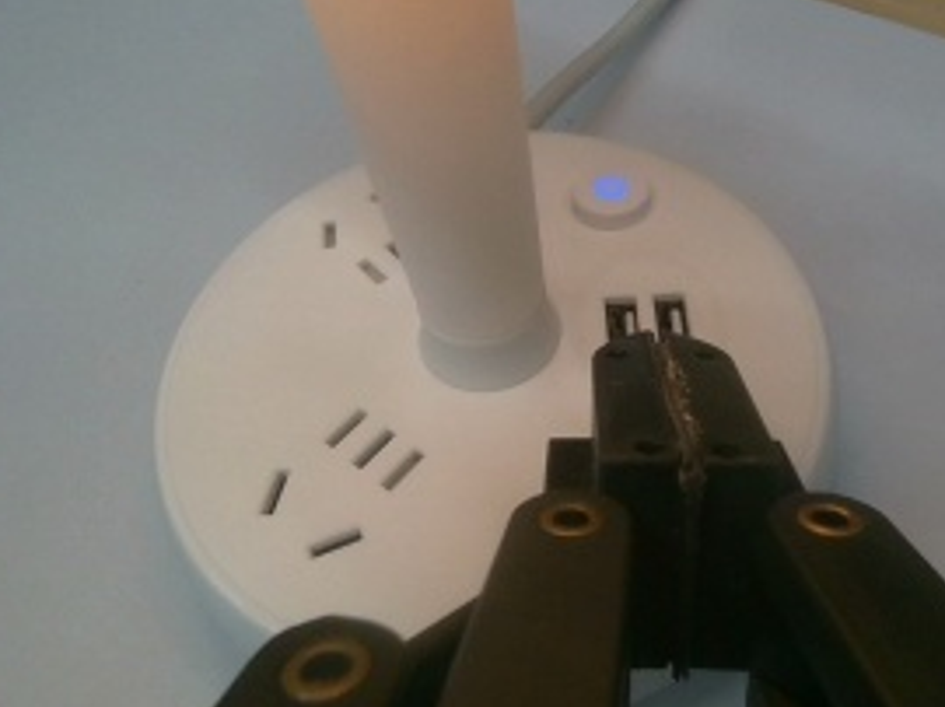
Q: What's the z-distance of the small blue-lit button at pixel (610, 197) from the camera?
A: The distance between the lens and the small blue-lit button at pixel (610, 197) is 0.149 m.
Q: Width of the small blue-lit button at pixel (610, 197) please.
A: A gripper closing on the small blue-lit button at pixel (610, 197) needs an opening of about 0.015 m.
